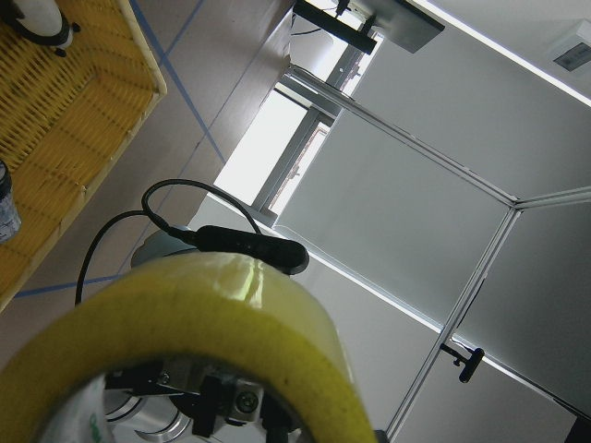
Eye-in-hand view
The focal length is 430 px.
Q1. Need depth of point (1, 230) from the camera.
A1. 39.7 cm

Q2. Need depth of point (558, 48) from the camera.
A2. 237.0 cm

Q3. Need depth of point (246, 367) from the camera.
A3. 10.6 cm

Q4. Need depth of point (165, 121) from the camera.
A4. 76.3 cm

